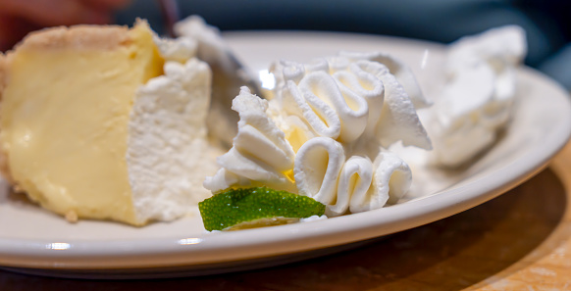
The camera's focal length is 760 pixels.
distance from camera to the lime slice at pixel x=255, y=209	263 mm
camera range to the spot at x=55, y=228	315 mm
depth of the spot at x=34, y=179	328 mm
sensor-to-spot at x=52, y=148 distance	329 mm
